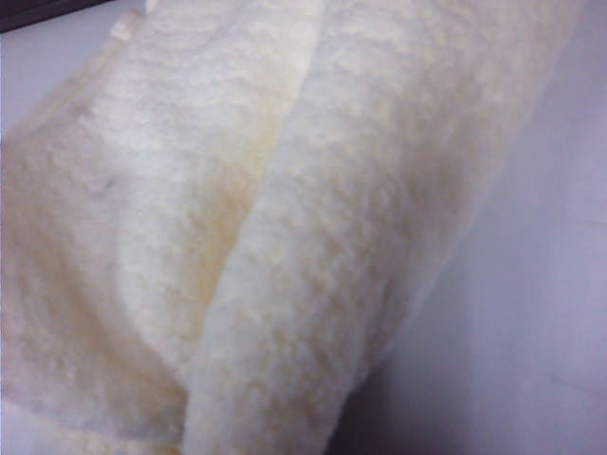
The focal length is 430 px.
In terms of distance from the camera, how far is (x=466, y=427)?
118mm

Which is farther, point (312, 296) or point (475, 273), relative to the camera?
point (475, 273)

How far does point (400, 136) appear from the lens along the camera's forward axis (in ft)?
0.348

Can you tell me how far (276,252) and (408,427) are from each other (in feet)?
0.225

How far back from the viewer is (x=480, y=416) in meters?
0.117

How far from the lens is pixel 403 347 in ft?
0.435

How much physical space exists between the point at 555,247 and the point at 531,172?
1.07 inches

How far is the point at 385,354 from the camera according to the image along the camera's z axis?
0.433 feet

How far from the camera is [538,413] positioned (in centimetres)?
11.3

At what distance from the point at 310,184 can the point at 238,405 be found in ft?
0.162

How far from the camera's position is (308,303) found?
0.302 ft

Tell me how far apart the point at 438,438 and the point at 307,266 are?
66 millimetres

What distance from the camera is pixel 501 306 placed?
127 mm

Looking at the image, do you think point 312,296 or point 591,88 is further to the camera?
point 591,88

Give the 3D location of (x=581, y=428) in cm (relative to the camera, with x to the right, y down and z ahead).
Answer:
(6.8, 5.1, 10.8)

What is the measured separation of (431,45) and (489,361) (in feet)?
0.286

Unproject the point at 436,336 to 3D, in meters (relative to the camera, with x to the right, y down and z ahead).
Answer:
(0.039, 0.033, 0.131)

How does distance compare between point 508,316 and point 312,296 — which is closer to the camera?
point 312,296

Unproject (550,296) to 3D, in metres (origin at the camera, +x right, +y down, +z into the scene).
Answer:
(0.069, 0.020, 0.124)

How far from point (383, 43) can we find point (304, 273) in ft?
0.201

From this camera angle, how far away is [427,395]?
125 mm
